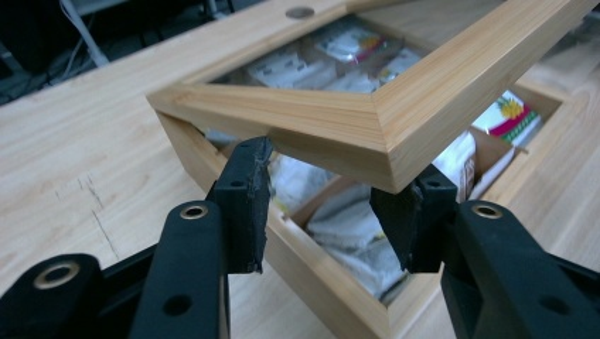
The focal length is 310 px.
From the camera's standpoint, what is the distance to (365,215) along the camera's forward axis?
180 mm

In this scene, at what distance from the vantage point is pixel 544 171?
27.1 cm

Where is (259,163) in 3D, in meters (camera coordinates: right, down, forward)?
(-0.011, -0.002, 0.090)

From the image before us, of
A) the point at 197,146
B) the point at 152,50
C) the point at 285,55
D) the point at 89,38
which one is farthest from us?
the point at 89,38

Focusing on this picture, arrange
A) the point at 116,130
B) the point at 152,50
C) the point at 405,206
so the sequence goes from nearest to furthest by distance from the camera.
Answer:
1. the point at 405,206
2. the point at 116,130
3. the point at 152,50

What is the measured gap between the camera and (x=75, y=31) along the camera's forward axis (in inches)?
67.51

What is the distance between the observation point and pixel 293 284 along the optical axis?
7.97 inches

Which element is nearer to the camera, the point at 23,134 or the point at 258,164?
the point at 258,164

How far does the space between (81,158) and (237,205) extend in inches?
12.21

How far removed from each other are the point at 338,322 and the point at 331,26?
0.900ft

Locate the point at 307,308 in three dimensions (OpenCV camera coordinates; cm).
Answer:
(0.6, 9.5, 20.7)

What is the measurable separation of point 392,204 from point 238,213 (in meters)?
0.05

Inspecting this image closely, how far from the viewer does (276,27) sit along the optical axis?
48.1 cm

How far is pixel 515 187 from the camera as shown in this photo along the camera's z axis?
0.569 feet

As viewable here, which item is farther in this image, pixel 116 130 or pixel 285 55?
pixel 116 130

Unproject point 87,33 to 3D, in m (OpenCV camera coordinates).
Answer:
(-1.100, -0.707, 1.578)

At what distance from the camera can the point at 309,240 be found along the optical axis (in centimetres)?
15.8

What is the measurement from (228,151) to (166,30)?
2097 millimetres

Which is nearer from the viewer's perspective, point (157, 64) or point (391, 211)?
point (391, 211)

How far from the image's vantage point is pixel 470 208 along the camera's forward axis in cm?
7.3

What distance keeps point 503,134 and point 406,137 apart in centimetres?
18.3

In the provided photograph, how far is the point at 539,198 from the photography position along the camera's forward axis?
25.4 centimetres
